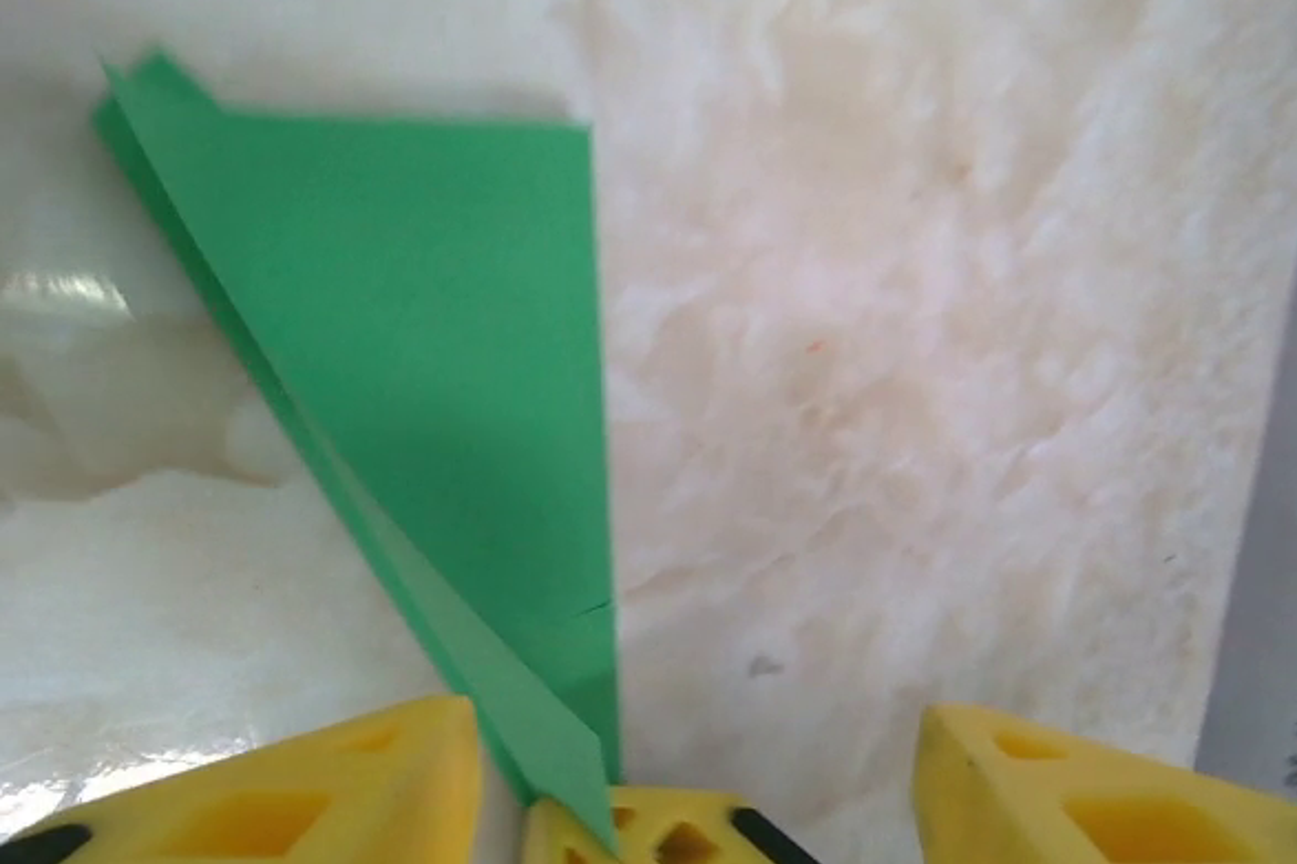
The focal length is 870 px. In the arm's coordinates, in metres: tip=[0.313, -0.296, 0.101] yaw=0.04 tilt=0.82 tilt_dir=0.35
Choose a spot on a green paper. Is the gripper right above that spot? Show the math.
Green paper: at (394, 272)
Where the gripper would land: (363, 547)
Gap right in the picture ≈ 0.010 m
Gap up in the picture ≈ 0.046 m
Picture right, in the arm's axes = (cos(yaw), sin(yaw)) = (cos(0.04), sin(0.04)) = (0.999, 0.040)
Picture up, in the arm's axes = (-sin(yaw), cos(yaw)) = (-0.040, 0.999)
Move = gap right * picture right + gap up * picture up = 0.010 * (0.999, 0.040) + 0.046 * (-0.040, 0.999) = (0.008, 0.046) m
Target = tip + move = (0.313, -0.296) + (0.008, 0.046) = (0.321, -0.250) m
Distance to move = sqrt(0.008^2 + 0.046^2) = 0.047 m
Lined up (within 0.02 m)? 0.047 >= 0.02, so no
